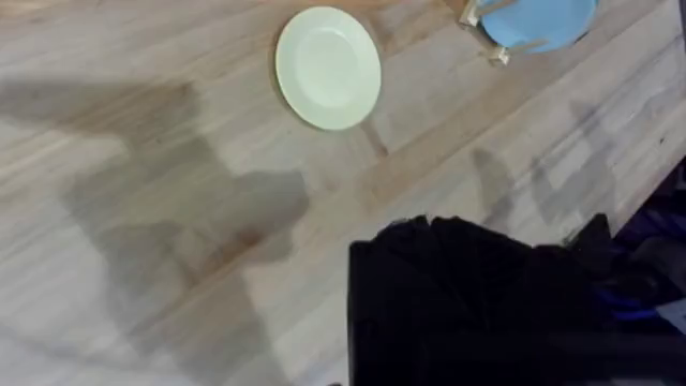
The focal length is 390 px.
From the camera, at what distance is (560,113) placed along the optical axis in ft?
1.90

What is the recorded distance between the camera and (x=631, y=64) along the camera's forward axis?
67.2cm

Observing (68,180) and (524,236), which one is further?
(524,236)

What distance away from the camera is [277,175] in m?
0.36

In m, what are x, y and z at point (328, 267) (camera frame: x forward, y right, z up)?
(0.398, -0.012, -0.072)

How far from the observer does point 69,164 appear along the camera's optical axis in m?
0.28

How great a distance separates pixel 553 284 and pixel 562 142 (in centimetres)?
52.5

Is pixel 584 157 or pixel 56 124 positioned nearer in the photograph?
pixel 56 124

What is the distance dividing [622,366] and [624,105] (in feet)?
2.40

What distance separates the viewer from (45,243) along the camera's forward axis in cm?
27.9

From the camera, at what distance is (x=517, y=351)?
0.345 feet

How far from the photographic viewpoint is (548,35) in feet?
1.48

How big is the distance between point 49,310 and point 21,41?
189mm

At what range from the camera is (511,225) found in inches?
21.37

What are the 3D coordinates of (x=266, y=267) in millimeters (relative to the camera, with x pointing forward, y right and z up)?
(365, -69, -66)

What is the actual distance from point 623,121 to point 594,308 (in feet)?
2.26

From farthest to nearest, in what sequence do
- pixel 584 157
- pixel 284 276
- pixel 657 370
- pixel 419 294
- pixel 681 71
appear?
pixel 681 71 > pixel 584 157 > pixel 284 276 > pixel 419 294 > pixel 657 370
